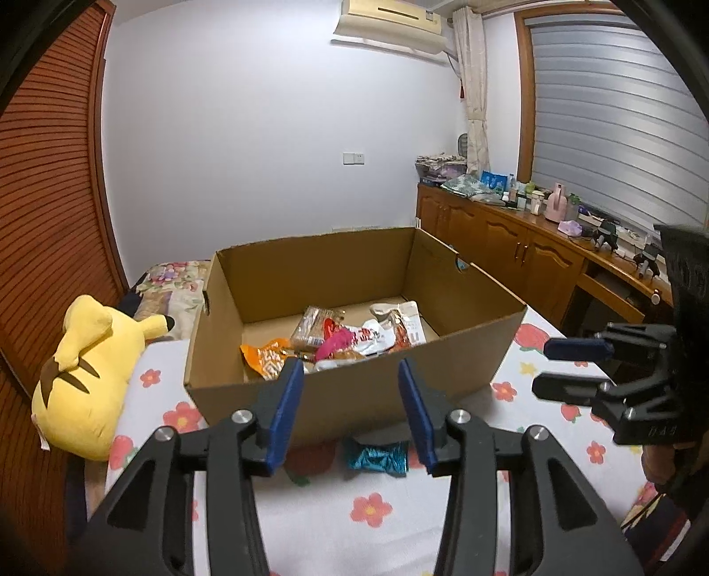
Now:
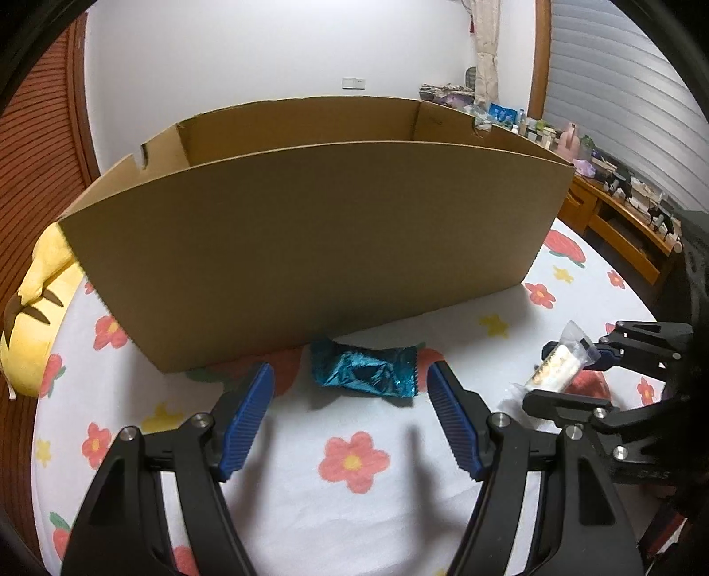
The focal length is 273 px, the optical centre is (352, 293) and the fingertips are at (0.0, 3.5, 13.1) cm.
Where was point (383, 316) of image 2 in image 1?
[386, 420]
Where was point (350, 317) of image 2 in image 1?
[364, 422]
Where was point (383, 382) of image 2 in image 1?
[387, 465]
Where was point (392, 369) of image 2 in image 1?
[392, 457]
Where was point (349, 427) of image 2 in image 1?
[368, 490]
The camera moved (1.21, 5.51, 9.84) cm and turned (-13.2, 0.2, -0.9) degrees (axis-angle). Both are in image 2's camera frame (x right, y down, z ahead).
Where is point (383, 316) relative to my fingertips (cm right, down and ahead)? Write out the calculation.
In image 1: (386, 420)
Lens distortion: too large to triangulate
Estimated depth ~ 17.4 cm
Right of the camera = (x - centre x) * depth / focal length = (383 - 352) * 17.4 / 273 = 2.0 cm
Down from the camera = (y - centre y) * depth / focal length = (316 - 293) * 17.4 / 273 = 1.5 cm
From the fingertips = (right, down, depth) - fingertips = (2.0, 1.5, 17.4) - (0.0, 3.5, 13.1) = (2.0, -2.0, 4.3) cm
Between the fingers? no
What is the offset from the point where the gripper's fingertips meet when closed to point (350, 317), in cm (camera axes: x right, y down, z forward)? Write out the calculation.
In image 1: (364, 422)
Lens distortion: too large to triangulate
Estimated depth ~ 16.2 cm
Right of the camera = (x - centre x) * depth / focal length = (350 - 352) * 16.2 / 273 = -0.1 cm
Down from the camera = (y - centre y) * depth / focal length = (317 - 293) * 16.2 / 273 = 1.4 cm
From the fingertips = (right, down, depth) - fingertips = (-0.1, 1.4, 16.2) - (0.0, 3.5, 13.1) = (-0.1, -2.1, 3.1) cm
Between the fingers? no
